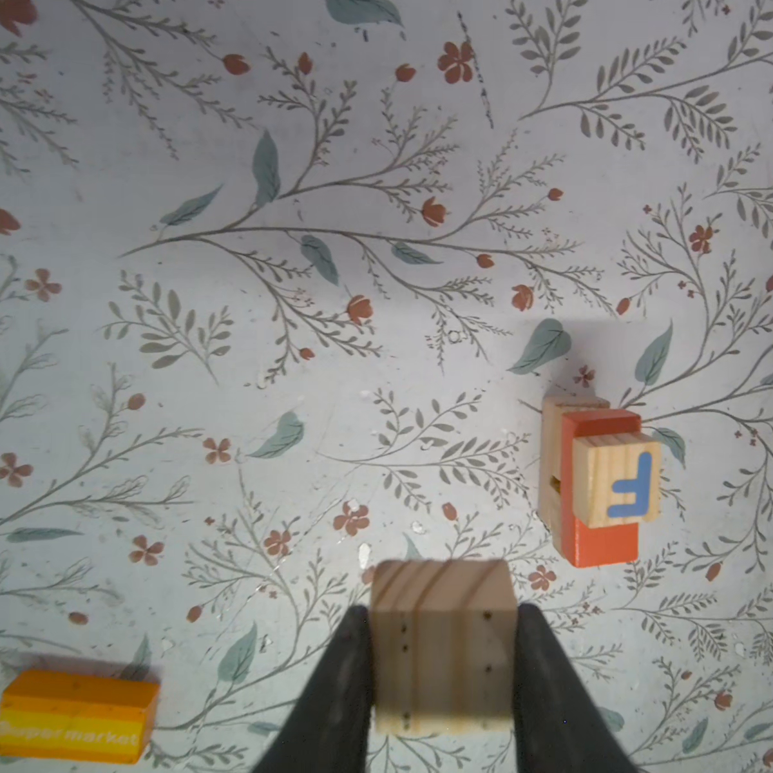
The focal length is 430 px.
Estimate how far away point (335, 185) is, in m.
0.191
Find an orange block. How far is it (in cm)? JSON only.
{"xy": [588, 545], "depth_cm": 18.2}
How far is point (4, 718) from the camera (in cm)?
18.7
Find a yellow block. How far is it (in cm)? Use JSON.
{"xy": [68, 715], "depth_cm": 19.1}
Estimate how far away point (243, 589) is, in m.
0.209
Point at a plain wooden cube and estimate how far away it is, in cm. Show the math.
Position in the image: (442, 613)
Edges: (372, 648), (514, 646)
Apparent size = √((514 - 372)² + (648 - 646)²) = 142 px
True size ≈ 2.7 cm
Depth = focal length · true size / apparent size = 430 · 2.7 / 142 = 8.2 cm
